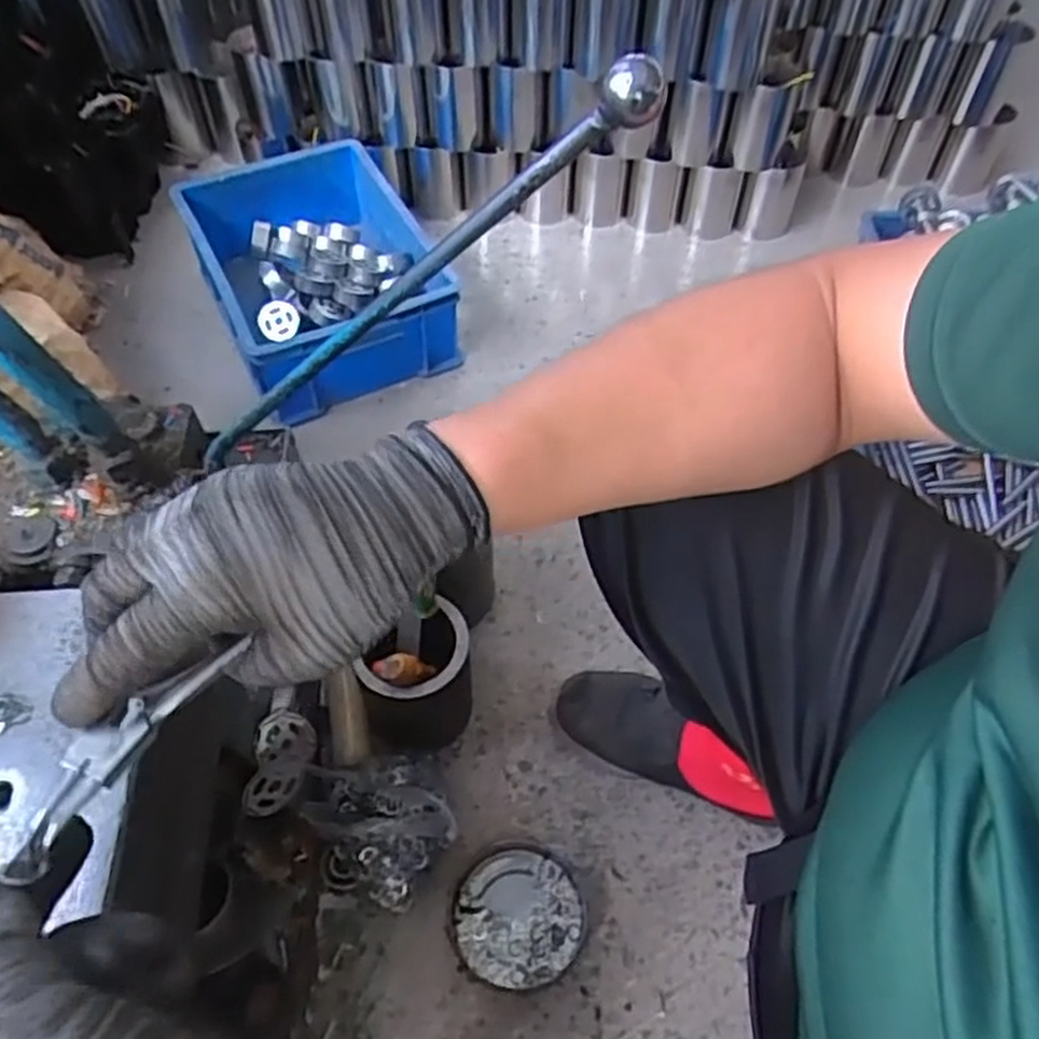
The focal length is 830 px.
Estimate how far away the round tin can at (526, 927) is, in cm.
77.9
